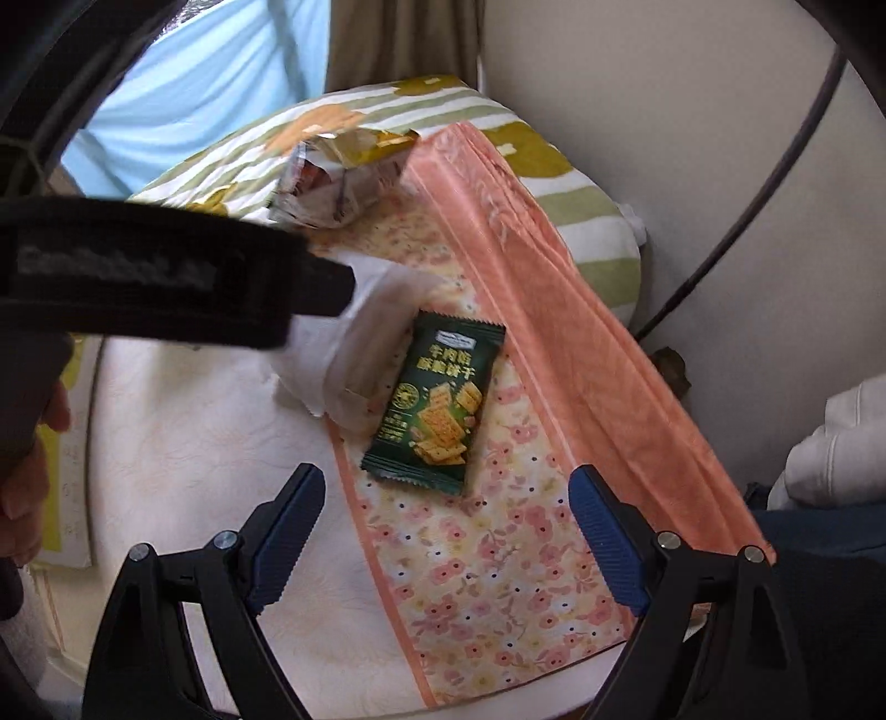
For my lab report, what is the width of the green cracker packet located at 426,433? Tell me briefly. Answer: I'd estimate 4.3 cm.
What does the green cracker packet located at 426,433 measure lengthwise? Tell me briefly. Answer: I make the green cracker packet located at 426,433 about 8.8 cm.
